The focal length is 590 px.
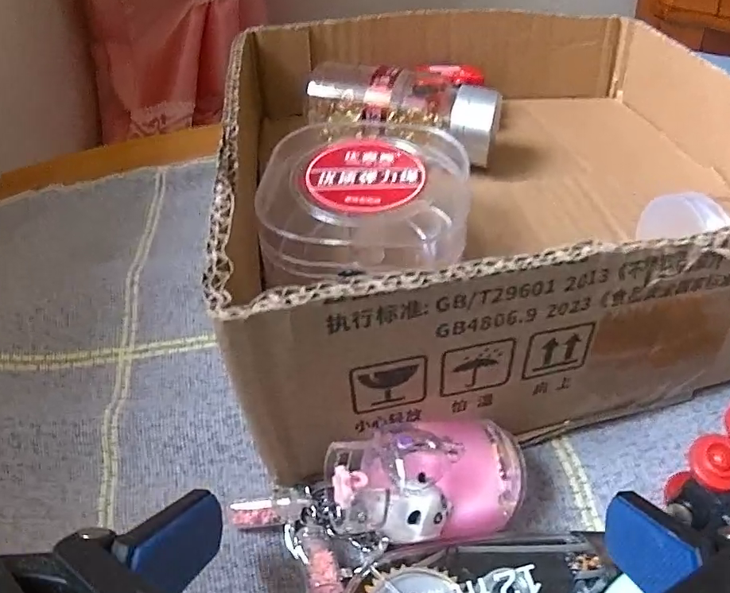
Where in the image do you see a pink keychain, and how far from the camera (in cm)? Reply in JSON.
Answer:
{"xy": [437, 482], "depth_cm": 15.3}

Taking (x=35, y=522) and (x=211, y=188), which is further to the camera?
(x=211, y=188)

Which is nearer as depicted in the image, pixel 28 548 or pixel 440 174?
pixel 28 548

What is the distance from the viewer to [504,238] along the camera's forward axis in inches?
9.74

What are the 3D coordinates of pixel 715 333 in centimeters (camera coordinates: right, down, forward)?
(11.5, 1.0, 17.1)

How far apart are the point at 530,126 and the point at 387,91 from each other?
0.109 meters

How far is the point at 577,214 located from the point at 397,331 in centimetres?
15.7

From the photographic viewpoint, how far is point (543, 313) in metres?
0.148

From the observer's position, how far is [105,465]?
0.189m

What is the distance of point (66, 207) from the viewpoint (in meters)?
0.313

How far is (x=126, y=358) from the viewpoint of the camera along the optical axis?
0.226m

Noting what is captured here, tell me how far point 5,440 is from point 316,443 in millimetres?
129

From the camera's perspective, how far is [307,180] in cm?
20.7

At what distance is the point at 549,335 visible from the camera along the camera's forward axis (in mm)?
154

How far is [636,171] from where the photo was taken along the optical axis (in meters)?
0.296

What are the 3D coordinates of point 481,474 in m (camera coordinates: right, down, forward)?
(0.032, 0.049, 0.158)

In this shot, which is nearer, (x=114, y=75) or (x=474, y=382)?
(x=474, y=382)

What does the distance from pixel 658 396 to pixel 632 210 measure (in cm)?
11.0
